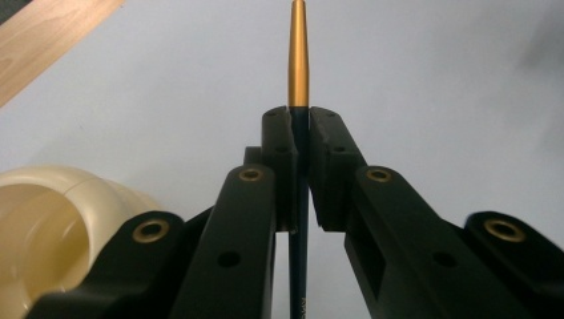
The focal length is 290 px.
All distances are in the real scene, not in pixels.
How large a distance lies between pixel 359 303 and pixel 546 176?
0.669 feet

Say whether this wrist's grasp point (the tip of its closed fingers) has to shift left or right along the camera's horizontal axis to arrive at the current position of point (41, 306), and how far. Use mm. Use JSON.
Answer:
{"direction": "left", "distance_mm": 42}

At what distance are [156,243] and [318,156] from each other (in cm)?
5.5

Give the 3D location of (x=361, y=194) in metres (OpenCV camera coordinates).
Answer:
(0.020, 0.009, 0.074)

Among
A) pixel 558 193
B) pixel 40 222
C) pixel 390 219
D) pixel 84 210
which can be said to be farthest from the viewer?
pixel 558 193

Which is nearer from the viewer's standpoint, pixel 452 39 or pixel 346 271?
pixel 346 271

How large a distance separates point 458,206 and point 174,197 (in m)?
0.24

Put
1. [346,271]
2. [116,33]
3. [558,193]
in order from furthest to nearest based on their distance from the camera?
1. [116,33]
2. [558,193]
3. [346,271]

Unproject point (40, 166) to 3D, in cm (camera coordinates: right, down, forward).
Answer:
(-13.0, 0.4, 15.4)

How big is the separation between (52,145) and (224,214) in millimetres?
267

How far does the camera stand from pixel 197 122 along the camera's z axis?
0.856 ft

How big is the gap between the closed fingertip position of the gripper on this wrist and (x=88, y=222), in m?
0.11

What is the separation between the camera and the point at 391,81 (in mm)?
276

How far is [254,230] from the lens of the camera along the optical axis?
61mm

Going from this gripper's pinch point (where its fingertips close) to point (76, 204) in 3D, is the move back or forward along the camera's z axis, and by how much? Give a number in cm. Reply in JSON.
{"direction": "forward", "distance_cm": 3.3}

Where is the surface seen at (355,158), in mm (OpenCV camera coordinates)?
(21, 0, 84)

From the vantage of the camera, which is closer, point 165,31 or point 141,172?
point 141,172

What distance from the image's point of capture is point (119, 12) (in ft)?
0.96

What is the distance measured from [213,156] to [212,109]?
45 millimetres

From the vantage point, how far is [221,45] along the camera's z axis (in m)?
0.28

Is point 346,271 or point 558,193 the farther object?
point 558,193

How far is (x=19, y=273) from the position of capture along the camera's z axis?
18.1 cm

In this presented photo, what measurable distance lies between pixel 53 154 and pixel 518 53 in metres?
0.45

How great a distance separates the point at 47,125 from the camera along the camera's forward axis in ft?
0.84

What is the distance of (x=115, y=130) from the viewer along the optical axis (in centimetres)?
25.7

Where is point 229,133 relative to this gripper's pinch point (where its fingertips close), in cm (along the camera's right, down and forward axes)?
(-5.2, -1.9, 15.1)

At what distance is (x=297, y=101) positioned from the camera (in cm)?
10.8
